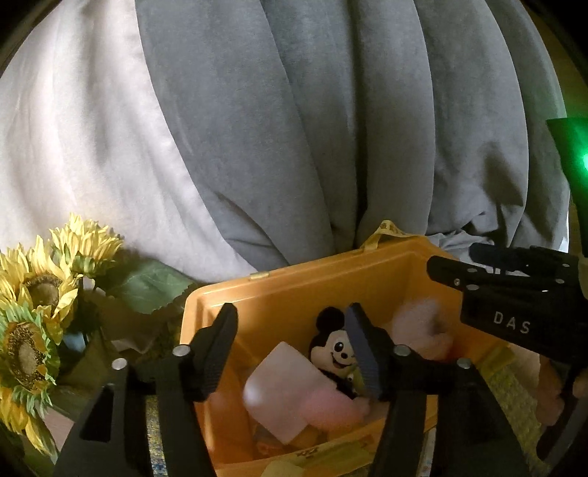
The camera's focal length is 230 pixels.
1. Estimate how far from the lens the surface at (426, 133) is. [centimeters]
21.1
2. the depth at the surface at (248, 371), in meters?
0.260
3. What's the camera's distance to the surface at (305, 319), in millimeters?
254
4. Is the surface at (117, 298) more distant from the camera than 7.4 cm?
yes
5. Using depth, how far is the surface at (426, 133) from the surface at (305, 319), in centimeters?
27.0
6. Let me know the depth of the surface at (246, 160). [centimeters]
20.4
